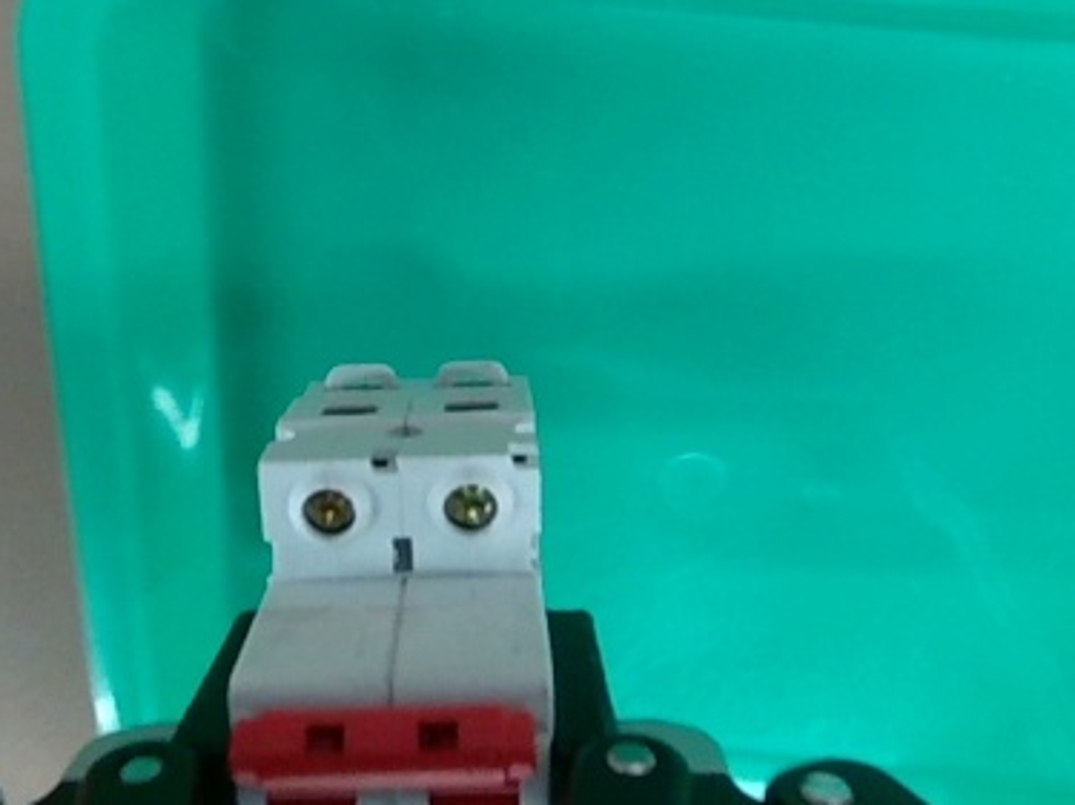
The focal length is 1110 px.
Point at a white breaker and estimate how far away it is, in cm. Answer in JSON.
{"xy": [394, 688], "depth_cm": 12.6}
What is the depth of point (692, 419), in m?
0.25
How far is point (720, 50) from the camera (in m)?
0.21
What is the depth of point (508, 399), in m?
0.16
